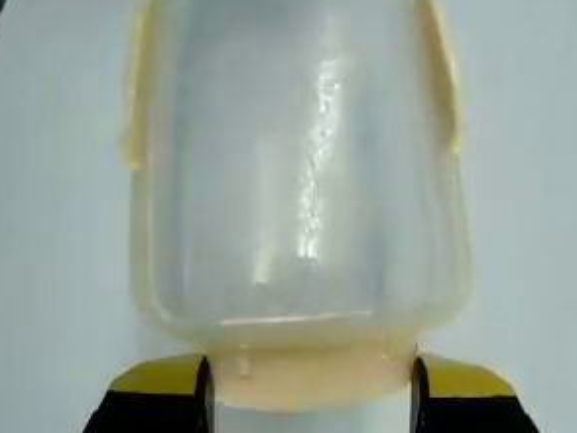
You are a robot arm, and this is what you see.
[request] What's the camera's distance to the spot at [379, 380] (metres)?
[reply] 0.122
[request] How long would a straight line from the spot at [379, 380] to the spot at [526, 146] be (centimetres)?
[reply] 19.8
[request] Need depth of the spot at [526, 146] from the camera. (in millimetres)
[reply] 239
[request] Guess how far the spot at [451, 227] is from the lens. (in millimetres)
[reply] 215
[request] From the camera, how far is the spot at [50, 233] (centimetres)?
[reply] 20.0
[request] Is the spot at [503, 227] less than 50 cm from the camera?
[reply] yes
